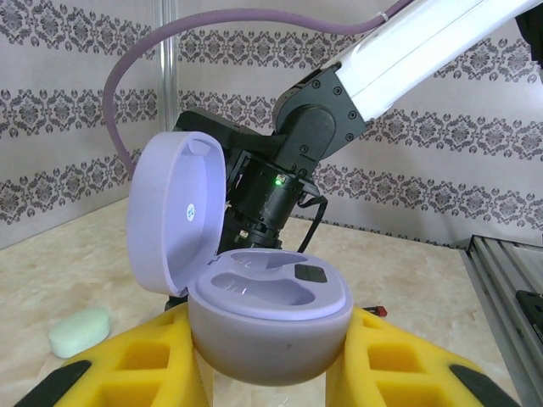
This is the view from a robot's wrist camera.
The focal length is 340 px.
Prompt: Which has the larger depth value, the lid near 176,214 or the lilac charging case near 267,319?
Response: the lid

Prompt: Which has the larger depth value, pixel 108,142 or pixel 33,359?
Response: pixel 108,142

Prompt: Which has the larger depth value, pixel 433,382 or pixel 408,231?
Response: pixel 408,231

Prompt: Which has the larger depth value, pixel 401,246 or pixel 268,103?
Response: pixel 268,103

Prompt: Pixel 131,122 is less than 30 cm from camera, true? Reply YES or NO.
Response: NO

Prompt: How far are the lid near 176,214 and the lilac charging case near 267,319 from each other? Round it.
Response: around 4 cm

